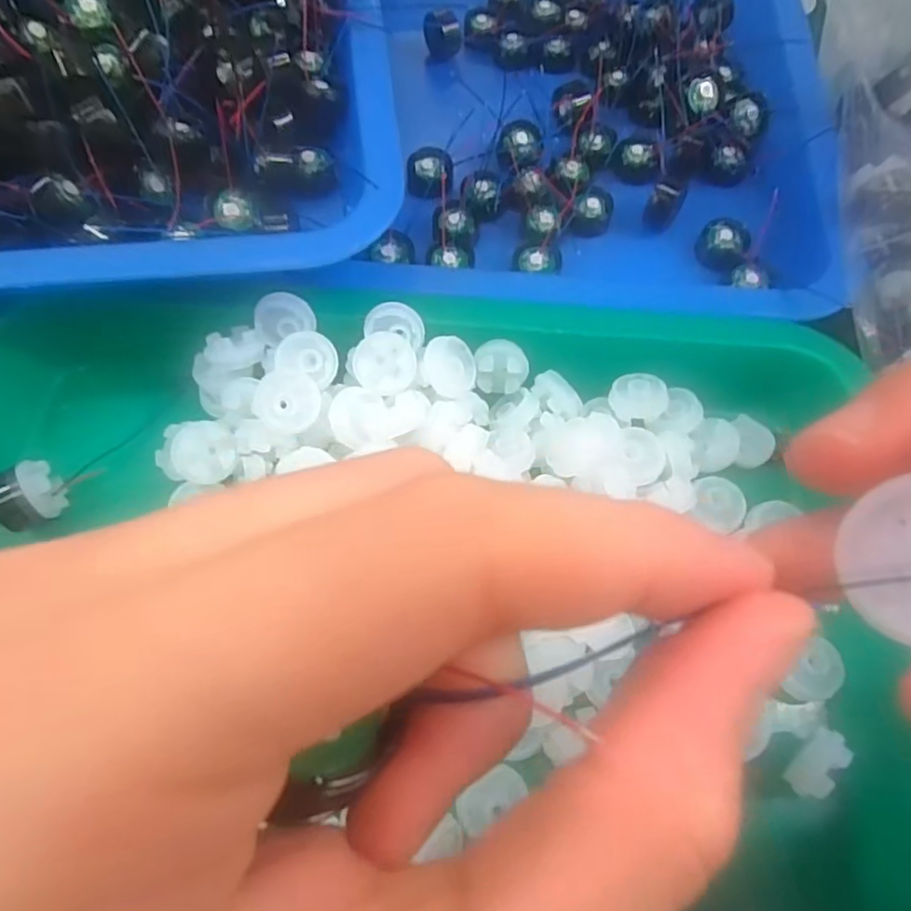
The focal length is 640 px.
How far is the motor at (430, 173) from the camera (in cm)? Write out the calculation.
Edges: (429, 146), (429, 200)
Real span ≈ 2.5 cm
Apparent span = 200 − 146 = 54 px
Distance from the camera = focal length × real span / apparent span = 640 × 2.5 / 54 = 29.6 cm
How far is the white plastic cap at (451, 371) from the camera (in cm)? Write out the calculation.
Edges: (448, 336), (448, 398)
Real span ≈ 2.2 cm
Apparent span = 398 − 336 = 62 px
Distance from the camera = focal length × real span / apparent span = 640 × 2.2 / 62 = 22.7 cm
